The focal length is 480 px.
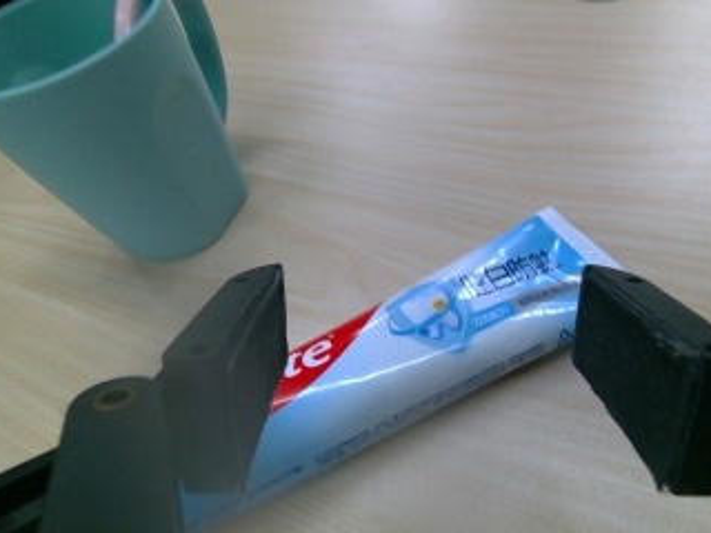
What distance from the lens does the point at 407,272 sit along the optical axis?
20.6 cm

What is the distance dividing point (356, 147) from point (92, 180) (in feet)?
0.420

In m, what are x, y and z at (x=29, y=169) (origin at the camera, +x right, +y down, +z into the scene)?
(-0.124, -0.037, 0.192)

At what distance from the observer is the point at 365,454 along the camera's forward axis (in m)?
0.166

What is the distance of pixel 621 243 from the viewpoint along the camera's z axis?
0.191m

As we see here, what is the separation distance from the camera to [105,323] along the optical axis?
0.746 ft

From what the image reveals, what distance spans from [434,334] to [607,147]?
14.0 centimetres

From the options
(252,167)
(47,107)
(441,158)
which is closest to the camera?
(47,107)

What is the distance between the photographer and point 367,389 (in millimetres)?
151

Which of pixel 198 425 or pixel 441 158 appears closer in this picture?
pixel 198 425

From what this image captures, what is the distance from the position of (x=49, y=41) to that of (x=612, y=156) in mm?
258

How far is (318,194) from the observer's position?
0.813 ft

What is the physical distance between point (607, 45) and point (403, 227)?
0.568 feet

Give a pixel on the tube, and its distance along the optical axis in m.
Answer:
[449, 323], 0.160 m

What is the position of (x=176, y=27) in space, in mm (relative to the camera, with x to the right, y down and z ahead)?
(-68, -92, 189)

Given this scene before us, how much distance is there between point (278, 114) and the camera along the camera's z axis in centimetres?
29.8

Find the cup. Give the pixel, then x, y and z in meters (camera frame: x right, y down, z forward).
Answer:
(107,143), at (-0.090, -0.045, 0.182)

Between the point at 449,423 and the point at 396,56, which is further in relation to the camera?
the point at 396,56

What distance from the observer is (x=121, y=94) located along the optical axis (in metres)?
0.173
